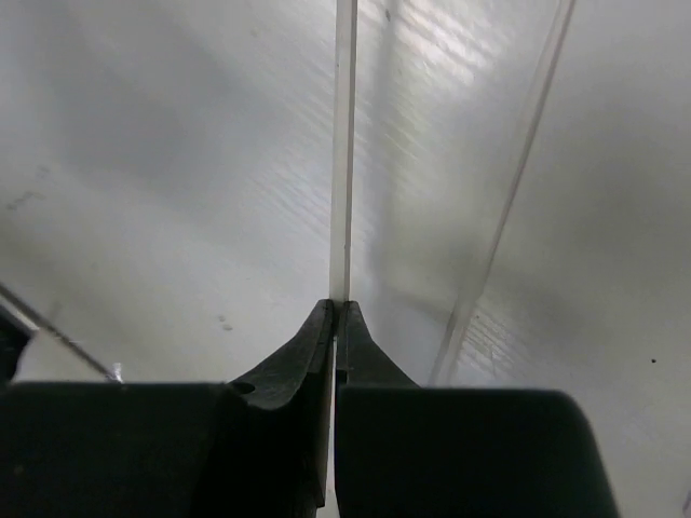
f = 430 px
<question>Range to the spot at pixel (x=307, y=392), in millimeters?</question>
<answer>74 mm.</answer>
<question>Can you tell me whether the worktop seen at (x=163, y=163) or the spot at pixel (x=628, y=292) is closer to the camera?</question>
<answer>The spot at pixel (x=628, y=292).</answer>
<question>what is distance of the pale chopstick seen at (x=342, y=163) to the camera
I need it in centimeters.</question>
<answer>16.0 cm.</answer>
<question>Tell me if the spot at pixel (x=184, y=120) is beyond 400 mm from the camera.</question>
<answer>No.</answer>
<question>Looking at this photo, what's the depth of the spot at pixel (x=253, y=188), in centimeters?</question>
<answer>17.4 cm.</answer>
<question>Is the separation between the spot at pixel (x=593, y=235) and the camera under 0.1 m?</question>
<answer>No.</answer>
